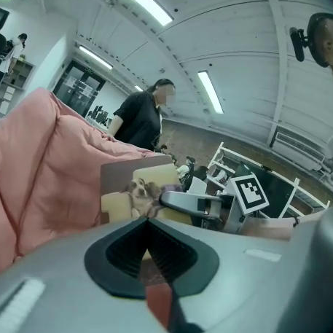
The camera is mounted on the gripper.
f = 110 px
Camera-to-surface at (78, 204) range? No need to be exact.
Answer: 29 centimeters
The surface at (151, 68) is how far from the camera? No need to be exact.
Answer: 267 centimeters
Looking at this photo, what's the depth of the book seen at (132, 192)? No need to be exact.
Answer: 20 centimeters
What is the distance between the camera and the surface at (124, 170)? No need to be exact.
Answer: 22 centimeters
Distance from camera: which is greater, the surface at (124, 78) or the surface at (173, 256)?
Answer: the surface at (124, 78)
